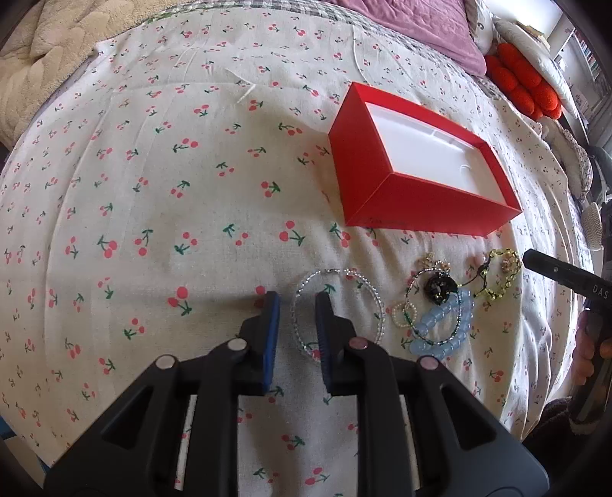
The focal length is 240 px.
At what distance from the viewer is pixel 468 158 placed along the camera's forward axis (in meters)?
0.18

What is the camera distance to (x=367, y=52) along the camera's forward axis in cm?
25.2

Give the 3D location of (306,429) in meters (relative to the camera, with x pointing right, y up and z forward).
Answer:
(0.006, -0.102, 0.096)

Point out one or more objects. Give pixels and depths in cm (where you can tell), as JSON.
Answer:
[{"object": "red box", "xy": [386, 191], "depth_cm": 11.9}, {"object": "clear beaded bracelet", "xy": [336, 306]}]

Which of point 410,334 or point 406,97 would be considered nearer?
point 410,334

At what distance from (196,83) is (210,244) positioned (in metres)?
0.17

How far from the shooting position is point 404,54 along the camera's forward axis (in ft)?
0.87

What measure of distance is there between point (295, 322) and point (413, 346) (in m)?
0.09

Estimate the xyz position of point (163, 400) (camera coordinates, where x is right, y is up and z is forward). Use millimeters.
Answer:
(-37, -44, 46)

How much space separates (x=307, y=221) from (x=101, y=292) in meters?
0.14

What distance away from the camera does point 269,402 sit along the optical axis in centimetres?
10.1

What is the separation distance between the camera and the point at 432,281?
0.15 meters

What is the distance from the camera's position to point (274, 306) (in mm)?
107

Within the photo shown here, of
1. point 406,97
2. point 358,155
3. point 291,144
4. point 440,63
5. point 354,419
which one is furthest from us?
point 440,63

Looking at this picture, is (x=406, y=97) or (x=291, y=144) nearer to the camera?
(x=291, y=144)

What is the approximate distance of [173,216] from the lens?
128 mm

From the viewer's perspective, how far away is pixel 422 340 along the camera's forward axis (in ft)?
0.45

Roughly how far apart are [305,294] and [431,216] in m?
0.10
